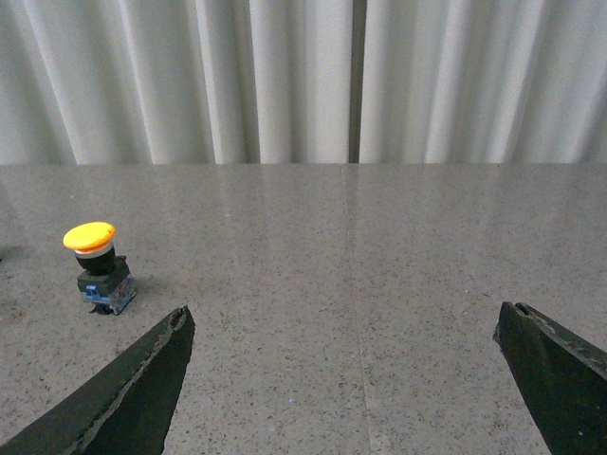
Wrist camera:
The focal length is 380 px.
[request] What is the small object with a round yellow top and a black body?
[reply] It looks like a push-button with a yellow cap.
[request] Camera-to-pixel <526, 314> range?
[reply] 3.5 inches
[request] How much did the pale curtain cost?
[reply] Can't tell from the photo.
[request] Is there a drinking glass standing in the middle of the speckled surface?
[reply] No, the middle of the surface is empty.
